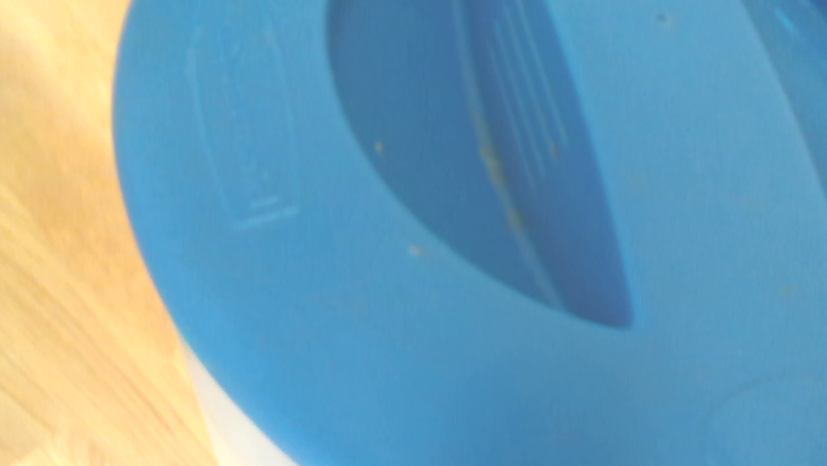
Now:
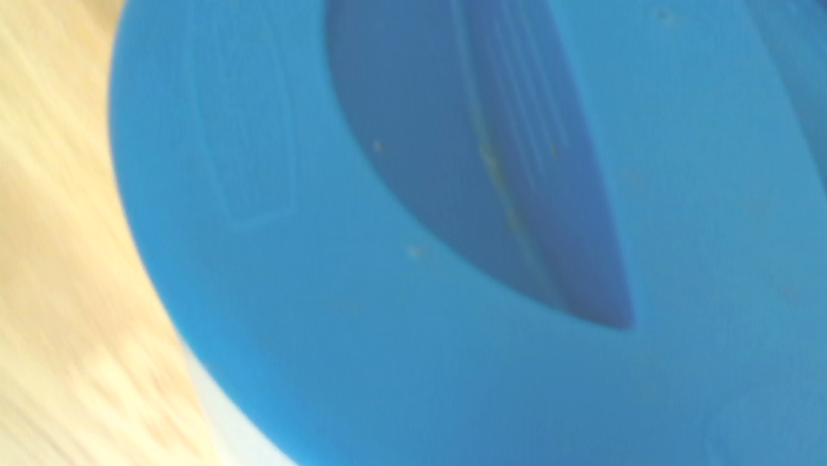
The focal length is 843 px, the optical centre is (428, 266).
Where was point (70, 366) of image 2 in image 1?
[174, 347]
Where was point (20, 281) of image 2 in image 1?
[140, 272]
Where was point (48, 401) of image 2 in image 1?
[154, 378]
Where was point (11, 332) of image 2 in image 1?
[130, 316]
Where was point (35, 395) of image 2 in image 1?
[145, 373]
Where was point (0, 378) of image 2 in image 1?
[118, 357]
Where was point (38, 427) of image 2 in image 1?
[145, 402]
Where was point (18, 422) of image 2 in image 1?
[129, 396]
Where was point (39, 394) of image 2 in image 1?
[148, 371]
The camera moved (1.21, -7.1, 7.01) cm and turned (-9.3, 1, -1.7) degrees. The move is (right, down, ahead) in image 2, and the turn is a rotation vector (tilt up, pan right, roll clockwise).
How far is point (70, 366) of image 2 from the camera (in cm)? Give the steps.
In image 1: (174, 347)
Lens distortion: small
With the camera's turn undone = (174, 347) rotated by (9.3, -1, 1.7) degrees = (158, 202)
Shift in y = 202 - 366 = -164 px
Pixels from centre = 202 - 266 = -64 px
Depth = (focal length * move down - pixels from centre * move ahead) / shift = (843 * (-7.1) - (-64) * 7.01) / (-164) = (-5985.3 - (-448.64)) / (-164) = -5536.66 / (-164) = 33.8 cm
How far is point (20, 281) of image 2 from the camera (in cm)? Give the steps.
In image 1: (140, 272)
Lens distortion: small
With the camera's turn undone = (140, 272) rotated by (9.3, -1, 1.7) degrees = (122, 125)
Shift in y = 125 - 281 = -156 px
Pixels from centre = 125 - 266 = -141 px
Depth = (focal length * move down - pixels from centre * move ahead) / shift = (843 * (-7.1) - (-141) * 7.01) / (-156) = (-5985.3 - (-988.41)) / (-156) = -4996.89 / (-156) = 32.0 cm
